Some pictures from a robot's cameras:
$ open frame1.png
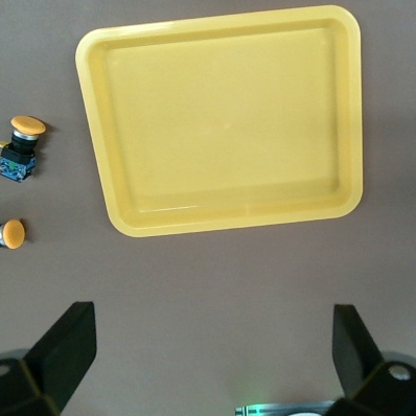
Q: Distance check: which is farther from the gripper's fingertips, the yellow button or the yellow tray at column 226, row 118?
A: the yellow button
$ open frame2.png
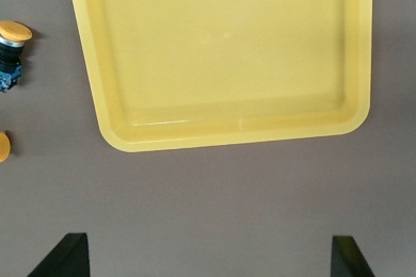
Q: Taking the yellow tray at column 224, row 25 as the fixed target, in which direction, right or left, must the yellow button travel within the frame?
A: right
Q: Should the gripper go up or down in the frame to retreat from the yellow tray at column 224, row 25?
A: down
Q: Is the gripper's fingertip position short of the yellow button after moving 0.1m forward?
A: yes
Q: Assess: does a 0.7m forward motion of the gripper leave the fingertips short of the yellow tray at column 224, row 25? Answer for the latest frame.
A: no
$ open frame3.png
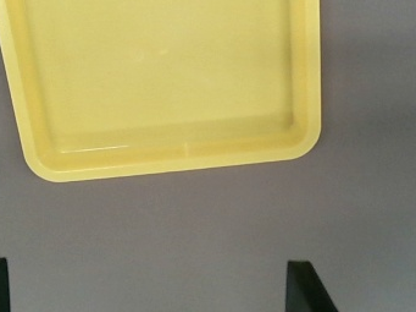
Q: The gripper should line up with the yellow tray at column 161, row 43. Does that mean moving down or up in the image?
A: up
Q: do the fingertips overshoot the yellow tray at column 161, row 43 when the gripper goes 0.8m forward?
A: yes
